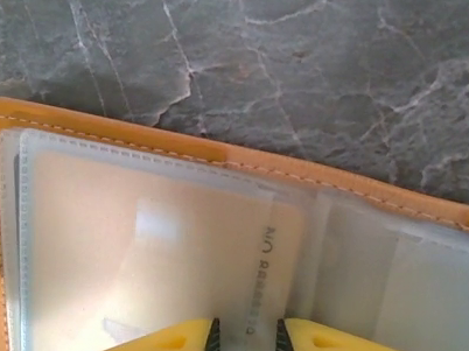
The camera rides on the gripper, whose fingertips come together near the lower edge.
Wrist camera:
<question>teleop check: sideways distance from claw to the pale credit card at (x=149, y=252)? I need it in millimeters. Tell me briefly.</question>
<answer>Around 21 millimeters to the left.</answer>
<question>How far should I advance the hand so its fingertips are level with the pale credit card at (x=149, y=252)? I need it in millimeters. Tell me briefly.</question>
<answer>9 millimeters forward.</answer>
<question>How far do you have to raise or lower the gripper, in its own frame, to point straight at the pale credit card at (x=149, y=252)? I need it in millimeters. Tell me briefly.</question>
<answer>15 millimeters up in the tool frame.</answer>
